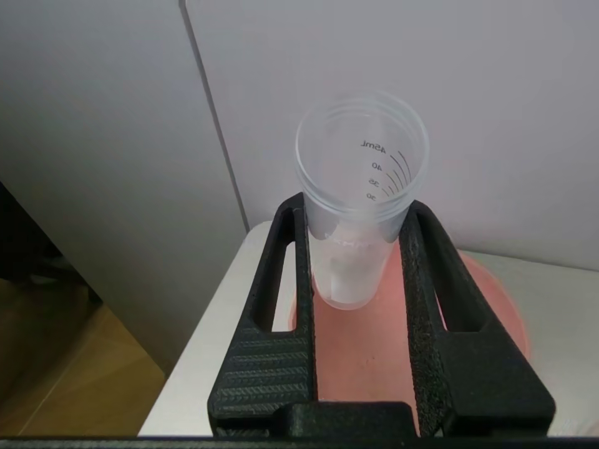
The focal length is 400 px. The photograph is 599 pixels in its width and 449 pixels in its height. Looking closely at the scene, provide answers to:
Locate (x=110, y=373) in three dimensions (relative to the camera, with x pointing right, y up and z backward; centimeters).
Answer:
(-53.1, -42.0, -116.0)

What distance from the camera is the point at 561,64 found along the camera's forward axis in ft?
0.777

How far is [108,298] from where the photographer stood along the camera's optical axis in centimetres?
78.4

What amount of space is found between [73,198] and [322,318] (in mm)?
399

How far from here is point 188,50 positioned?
310 mm

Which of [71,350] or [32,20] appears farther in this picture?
[71,350]

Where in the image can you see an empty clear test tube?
[360,181]

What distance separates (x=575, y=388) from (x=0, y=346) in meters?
1.511

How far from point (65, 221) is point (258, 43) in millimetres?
449

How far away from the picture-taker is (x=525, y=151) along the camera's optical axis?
0.944 ft

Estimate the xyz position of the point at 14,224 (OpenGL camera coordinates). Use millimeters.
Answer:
(-558, 0, -810)

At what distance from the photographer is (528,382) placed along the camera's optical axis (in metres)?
0.066

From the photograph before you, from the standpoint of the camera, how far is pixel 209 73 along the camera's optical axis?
32.0cm

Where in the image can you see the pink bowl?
(360, 361)

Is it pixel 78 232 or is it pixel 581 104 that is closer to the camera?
pixel 581 104

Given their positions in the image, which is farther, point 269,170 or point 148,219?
point 148,219

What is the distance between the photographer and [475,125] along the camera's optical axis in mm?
285

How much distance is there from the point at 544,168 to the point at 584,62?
84 millimetres

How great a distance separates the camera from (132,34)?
1.033ft
